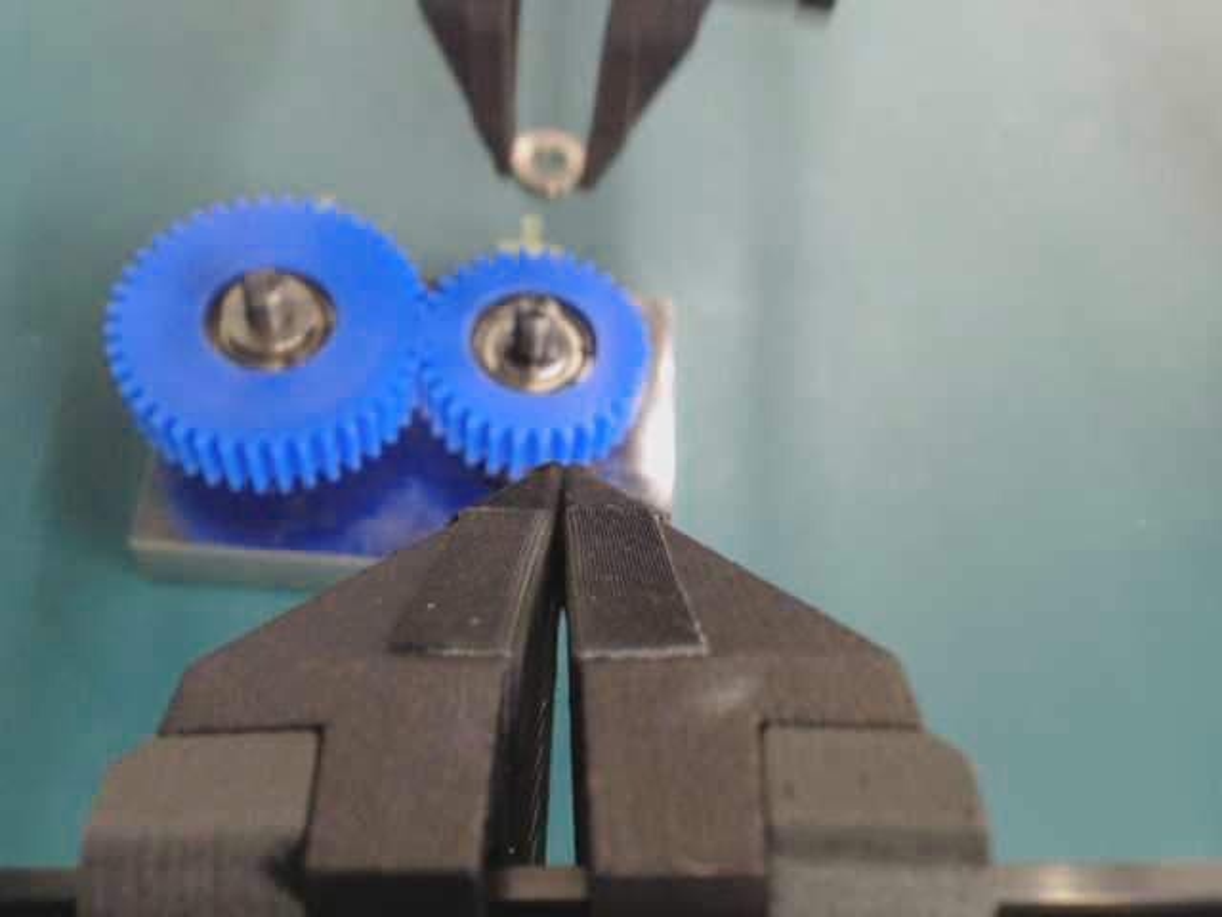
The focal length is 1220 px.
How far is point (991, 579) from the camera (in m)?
0.36
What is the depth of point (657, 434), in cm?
34.9
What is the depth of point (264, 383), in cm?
29.9
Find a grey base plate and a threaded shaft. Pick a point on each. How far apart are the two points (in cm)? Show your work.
Grey base plate: at (210, 545), depth ≈ 31.9 cm
Threaded shaft: at (270, 300), depth ≈ 30.0 cm
Difference in the image plane ≈ 6.5 cm
Depth difference = 31.9 - 30.0 = 1.9 cm
Distance = √(difference in the image plane² + depth difference²) = √(6.5² + 1.9²) = 6.8 cm
